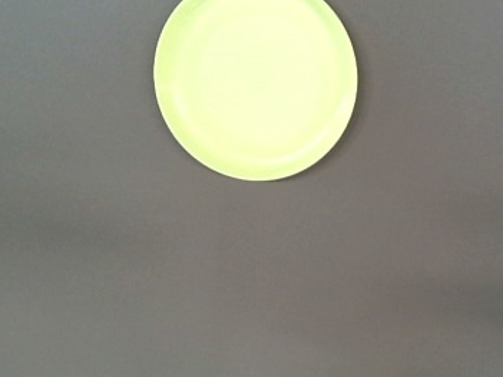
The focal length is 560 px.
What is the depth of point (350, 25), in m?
0.50
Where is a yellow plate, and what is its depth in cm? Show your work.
Position in the image: (258, 72)
Edges: (153, 76), (357, 76)
Span in the image = 357 − 153 = 204 px
True span ≈ 18.6 cm
Distance = focal length × true span ÷ span in the image = 560 × 18.6 ÷ 204 = 51.1 cm
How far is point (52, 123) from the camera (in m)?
0.55
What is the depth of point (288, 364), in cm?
60.8
